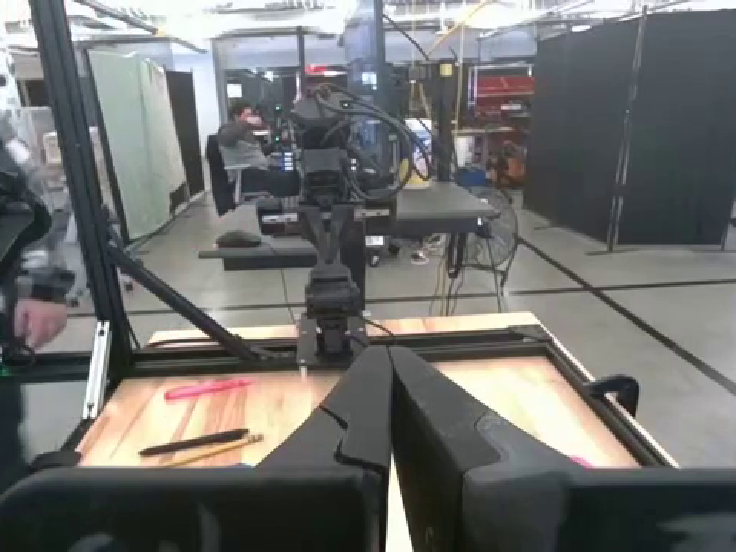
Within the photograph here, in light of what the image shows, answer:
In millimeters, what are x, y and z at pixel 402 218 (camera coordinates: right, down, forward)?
(84, -143, 1252)

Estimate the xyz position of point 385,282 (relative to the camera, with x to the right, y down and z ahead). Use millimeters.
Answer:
(119, 50, 3585)

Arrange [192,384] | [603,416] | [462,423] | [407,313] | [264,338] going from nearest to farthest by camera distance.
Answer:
[462,423], [603,416], [192,384], [264,338], [407,313]

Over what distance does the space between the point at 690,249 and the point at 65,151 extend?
14.528 feet

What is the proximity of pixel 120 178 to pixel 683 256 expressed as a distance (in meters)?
4.590

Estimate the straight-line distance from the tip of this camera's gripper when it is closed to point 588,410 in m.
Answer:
0.711

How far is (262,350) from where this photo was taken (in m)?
0.853

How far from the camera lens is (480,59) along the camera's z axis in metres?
4.838

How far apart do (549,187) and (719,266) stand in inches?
60.09

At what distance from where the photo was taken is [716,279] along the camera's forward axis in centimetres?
346.8

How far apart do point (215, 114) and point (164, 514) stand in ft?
17.565

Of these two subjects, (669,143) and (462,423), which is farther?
(669,143)

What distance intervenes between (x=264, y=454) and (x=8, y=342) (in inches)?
21.40

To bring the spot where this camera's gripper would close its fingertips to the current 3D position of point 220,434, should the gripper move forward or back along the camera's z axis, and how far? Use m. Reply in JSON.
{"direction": "forward", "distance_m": 0.563}

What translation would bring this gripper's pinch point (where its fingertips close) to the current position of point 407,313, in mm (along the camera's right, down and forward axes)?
(232, 213, 2995)

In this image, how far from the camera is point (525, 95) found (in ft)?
16.122

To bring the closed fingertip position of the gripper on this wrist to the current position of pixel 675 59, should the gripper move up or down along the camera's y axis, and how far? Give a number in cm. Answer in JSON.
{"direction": "up", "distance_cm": 153.6}

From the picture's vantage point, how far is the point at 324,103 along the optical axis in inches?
25.51

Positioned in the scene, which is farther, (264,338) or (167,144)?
(167,144)

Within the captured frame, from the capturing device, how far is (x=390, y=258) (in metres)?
4.102

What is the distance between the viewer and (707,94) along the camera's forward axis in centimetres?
362.9

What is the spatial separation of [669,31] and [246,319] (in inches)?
136.62

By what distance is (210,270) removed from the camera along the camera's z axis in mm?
3841

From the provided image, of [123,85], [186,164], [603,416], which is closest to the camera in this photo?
[603,416]

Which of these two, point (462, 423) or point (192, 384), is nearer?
point (462, 423)

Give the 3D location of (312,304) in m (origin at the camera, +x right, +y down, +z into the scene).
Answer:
(-0.092, 0.046, 0.802)

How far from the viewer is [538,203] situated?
489.1 centimetres
